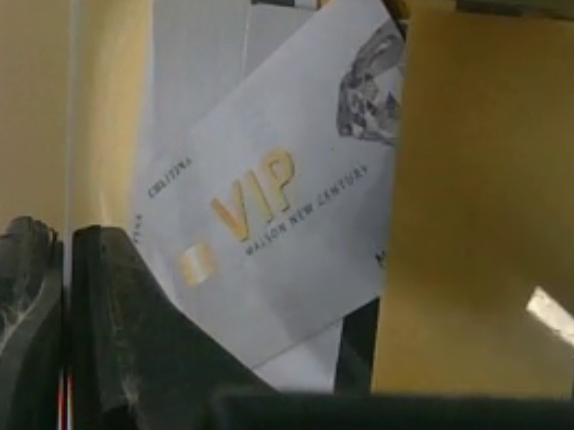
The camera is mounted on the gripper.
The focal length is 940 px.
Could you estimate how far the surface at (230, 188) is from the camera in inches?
The surface at (230, 188) sits about 8.7 in away.
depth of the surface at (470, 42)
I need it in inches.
Depth: 6.8 in.
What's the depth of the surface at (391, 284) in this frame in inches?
It's 7.5 in away.
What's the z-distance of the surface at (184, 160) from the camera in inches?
Estimated at 9.2 in.
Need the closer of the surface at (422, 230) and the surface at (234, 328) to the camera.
That would be the surface at (422, 230).
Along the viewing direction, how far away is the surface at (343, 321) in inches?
Roughly 7.9 in from the viewpoint.
